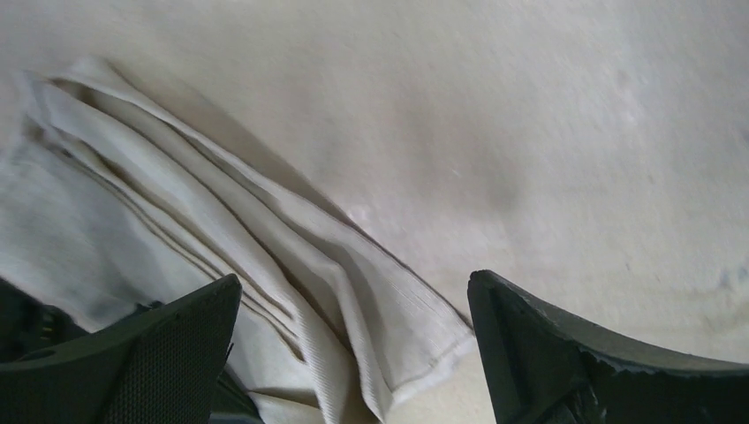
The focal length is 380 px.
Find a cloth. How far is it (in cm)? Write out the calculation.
Pixel: (141, 214)
Edge pixels: (15, 144), (402, 402)
Span in pixels = √((402 - 15)² + (402 - 144)²) = 465 px
True span ≈ 26.9 cm
Depth = focal length · true span / span in pixels = 380 · 26.9 / 465 = 22.0 cm
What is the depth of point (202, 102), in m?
0.183
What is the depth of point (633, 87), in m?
0.152
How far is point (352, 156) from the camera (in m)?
0.182
